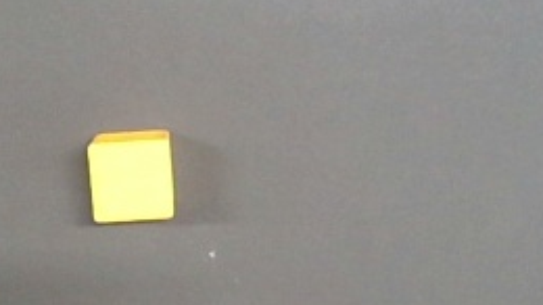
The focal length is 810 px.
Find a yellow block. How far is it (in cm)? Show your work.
Position in the image: (130, 168)
Edges: (128, 131), (133, 221)
Apparent size = √((133 − 128)² + (221 − 131)²) = 90 px
Physical size ≈ 5.6 cm
Depth = focal length × physical size ÷ apparent size = 810 × 5.6 ÷ 90 = 50.4 cm
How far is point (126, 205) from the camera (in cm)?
50.2
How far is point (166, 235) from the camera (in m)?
0.557
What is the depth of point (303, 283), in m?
0.564
